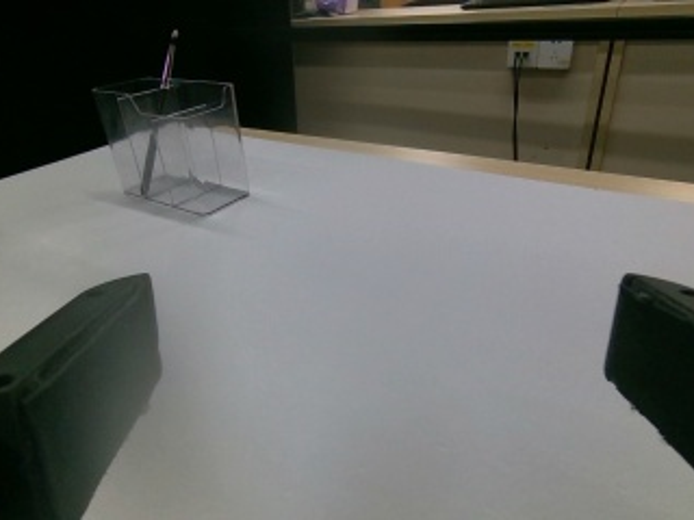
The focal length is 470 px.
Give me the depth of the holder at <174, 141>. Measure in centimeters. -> 37.7
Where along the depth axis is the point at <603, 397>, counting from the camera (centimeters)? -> 20.6
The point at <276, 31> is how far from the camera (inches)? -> 52.6
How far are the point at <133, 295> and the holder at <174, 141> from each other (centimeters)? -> 33.2
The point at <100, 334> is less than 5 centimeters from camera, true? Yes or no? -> no
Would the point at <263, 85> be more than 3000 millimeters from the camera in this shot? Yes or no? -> no
